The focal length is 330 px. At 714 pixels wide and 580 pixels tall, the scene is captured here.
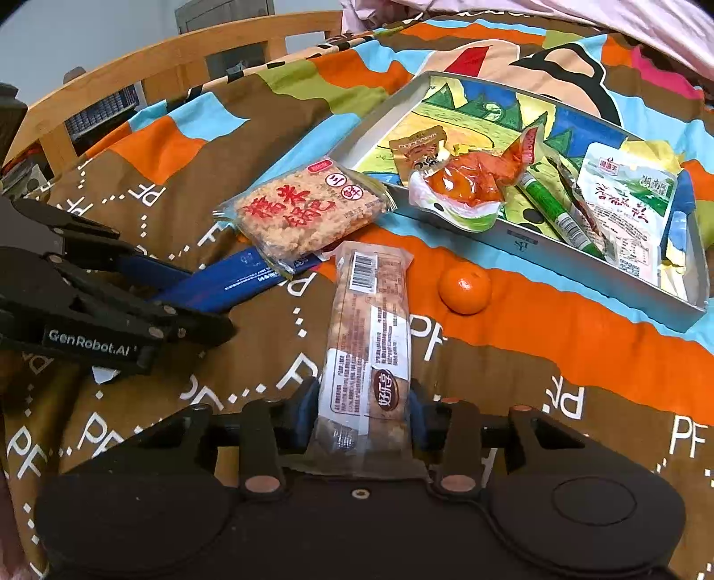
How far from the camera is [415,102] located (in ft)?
1.209

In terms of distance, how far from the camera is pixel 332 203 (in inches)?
8.92

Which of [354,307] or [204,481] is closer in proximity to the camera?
[204,481]

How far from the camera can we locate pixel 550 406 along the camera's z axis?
14.3 cm

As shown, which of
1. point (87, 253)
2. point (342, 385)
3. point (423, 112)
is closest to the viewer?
point (342, 385)

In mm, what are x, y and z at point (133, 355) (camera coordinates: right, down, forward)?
(-86, 18, 104)

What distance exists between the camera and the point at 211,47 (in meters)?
0.398

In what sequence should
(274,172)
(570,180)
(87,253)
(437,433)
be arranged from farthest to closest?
(274,172)
(570,180)
(87,253)
(437,433)

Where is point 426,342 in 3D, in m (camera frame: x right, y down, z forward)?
(0.035, 0.019, 0.178)

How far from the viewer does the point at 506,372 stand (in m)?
0.162

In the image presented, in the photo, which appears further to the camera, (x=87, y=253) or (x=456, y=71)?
(x=456, y=71)

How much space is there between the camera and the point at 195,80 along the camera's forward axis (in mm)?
415

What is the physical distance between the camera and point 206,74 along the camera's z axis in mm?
425

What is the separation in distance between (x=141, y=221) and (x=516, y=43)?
0.550 metres

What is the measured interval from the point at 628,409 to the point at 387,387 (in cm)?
14.6

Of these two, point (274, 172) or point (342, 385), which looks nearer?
point (342, 385)

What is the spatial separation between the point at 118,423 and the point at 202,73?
55.8cm

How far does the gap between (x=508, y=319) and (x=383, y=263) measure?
0.085 m

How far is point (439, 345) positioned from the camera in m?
0.179

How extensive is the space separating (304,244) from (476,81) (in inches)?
13.49

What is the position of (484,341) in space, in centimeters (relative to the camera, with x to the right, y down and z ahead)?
(7.1, 2.0, 18.3)

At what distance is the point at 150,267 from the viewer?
0.180 meters

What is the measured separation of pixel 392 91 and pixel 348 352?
1.258 feet
